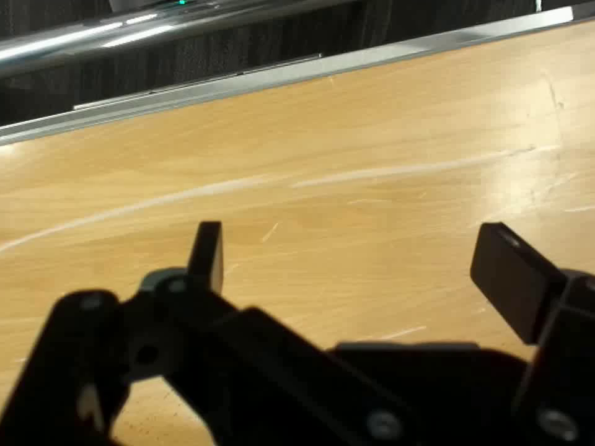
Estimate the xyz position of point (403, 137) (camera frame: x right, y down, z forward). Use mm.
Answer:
(72, -58, 318)

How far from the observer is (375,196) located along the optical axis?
327 millimetres

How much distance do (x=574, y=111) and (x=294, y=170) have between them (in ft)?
0.618

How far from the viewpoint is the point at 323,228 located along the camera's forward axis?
0.329 m

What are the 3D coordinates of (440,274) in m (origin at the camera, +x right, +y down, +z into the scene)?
(0.105, 0.038, 0.344)

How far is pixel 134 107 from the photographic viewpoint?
1.016 feet

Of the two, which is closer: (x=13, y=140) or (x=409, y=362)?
(x=409, y=362)

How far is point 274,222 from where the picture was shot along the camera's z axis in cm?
32.6

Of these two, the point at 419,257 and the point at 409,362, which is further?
the point at 419,257

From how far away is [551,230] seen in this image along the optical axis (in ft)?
1.105

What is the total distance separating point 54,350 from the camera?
0.281 ft

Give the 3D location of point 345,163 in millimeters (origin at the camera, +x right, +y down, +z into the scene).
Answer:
(33, -42, 320)

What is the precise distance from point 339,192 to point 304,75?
85mm

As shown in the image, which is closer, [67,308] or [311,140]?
[67,308]

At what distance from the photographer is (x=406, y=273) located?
342 millimetres

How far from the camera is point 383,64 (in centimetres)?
30.4

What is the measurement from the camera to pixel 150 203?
314 millimetres

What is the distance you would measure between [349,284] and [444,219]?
8.2 cm

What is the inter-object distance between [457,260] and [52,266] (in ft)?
0.970

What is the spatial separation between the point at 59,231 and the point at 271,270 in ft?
0.506

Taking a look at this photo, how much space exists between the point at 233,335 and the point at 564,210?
1.044ft
